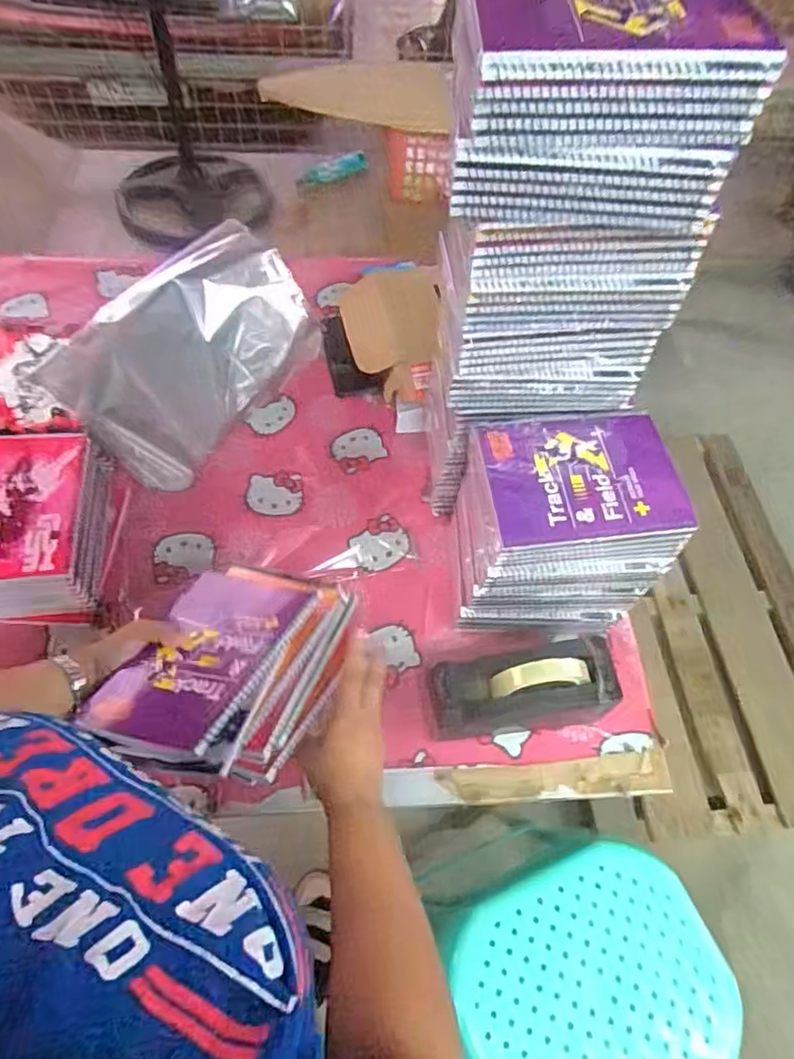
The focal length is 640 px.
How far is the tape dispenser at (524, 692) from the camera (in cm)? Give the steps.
Edge pixels: (431, 706), (615, 673)
Real size ≈ 21.0 cm
Apparent size = √((615 - 431)² + (706 - 673)²) = 187 px
Depth = focal length × real size / apparent size = 640 × 21.0 / 187 = 71.9 cm
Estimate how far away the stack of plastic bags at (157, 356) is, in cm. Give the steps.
Edge pixels: (278, 252), (96, 441)
Real size ≈ 38.1 cm
Apparent size = √((278 - 96)² + (441 - 252)²) = 262 px
Depth = focal length × real size / apparent size = 640 × 38.1 / 262 = 93.1 cm
